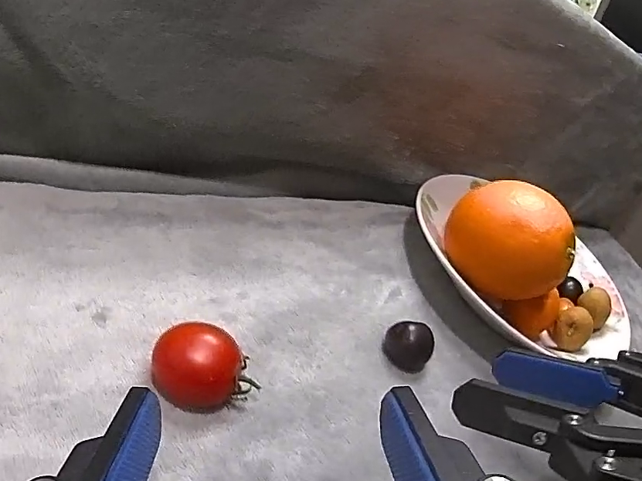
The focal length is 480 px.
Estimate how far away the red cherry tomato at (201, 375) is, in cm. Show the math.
True size ≈ 3.4 cm
Edges: (178, 325), (217, 407)
Size in the image = √((217 - 178)² + (407 - 325)²) = 91 px
Depth = focal length × true size / size in the image = 480 × 3.4 / 91 = 17.9 cm
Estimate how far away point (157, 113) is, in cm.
23.7
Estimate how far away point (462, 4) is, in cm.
22.7
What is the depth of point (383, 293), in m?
0.26
